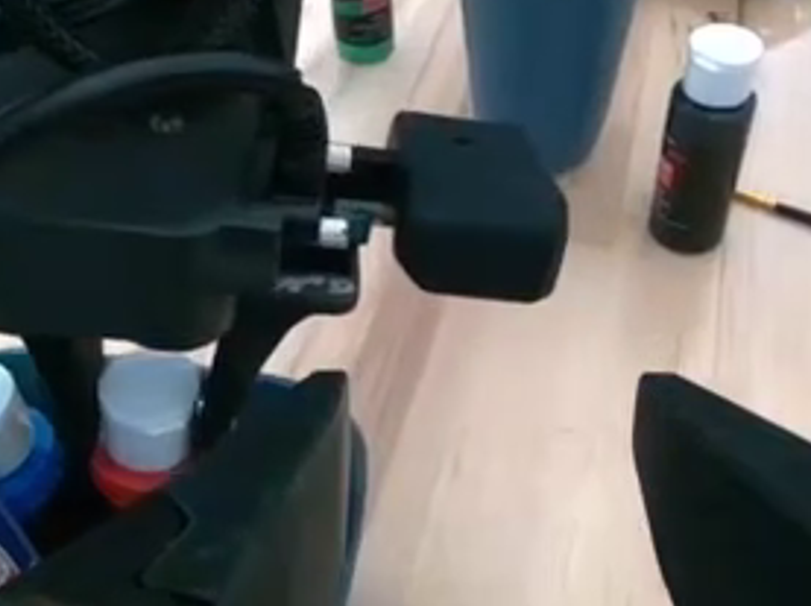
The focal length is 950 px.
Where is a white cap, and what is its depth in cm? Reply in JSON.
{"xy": [153, 382], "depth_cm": 24.8}
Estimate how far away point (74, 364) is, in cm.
23.3
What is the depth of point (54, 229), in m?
0.15
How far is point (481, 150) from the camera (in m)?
0.23
